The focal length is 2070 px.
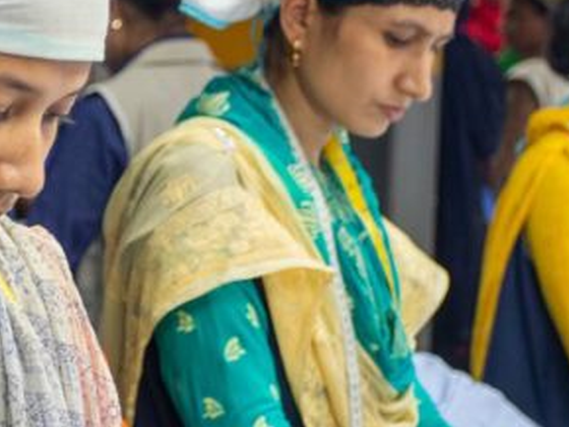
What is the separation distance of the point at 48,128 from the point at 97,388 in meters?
0.24

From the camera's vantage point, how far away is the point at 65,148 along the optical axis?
3678 millimetres

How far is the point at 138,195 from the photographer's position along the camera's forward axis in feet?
8.00

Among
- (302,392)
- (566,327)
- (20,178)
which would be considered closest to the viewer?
(20,178)

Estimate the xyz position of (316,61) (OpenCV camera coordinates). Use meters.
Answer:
(0.04, -0.18, 2.52)

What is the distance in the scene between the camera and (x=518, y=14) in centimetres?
867

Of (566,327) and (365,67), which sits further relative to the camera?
(566,327)

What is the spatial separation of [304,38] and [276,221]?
27cm

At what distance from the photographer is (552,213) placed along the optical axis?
3.42 meters

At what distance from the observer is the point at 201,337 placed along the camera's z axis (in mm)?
2266

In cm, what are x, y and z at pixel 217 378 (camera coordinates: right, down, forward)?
(-7, 18, 224)

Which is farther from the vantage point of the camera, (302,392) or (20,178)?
(302,392)

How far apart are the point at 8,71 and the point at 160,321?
2.99ft

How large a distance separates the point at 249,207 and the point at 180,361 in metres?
0.20

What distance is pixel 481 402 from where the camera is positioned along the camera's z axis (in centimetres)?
310

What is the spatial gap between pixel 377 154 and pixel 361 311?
2.87 meters

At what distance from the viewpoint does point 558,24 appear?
370 centimetres

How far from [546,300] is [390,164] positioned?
1938 millimetres

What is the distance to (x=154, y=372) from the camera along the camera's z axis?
92.4 inches

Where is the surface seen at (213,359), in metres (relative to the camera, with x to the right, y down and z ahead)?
(-0.08, 0.16, 2.26)

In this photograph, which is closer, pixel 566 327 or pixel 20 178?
pixel 20 178

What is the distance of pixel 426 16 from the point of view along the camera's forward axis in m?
2.53

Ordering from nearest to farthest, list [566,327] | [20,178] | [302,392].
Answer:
[20,178]
[302,392]
[566,327]
